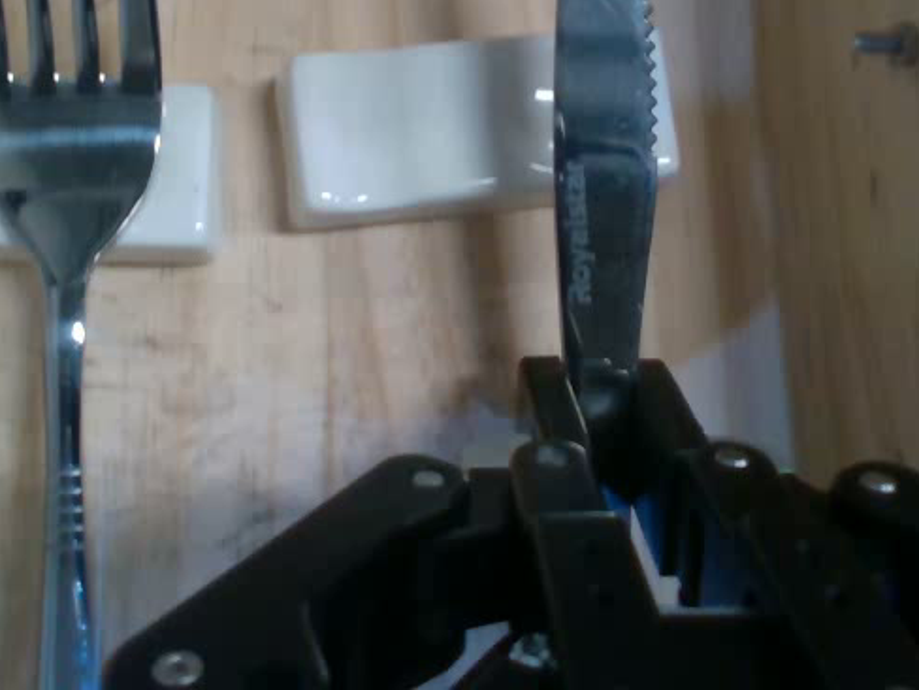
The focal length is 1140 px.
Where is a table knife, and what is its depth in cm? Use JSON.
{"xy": [609, 163], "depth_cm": 17.7}
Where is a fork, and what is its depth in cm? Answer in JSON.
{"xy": [61, 163], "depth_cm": 20.3}
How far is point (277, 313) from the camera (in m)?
0.226
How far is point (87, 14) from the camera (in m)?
0.207
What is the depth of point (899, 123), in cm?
20.3
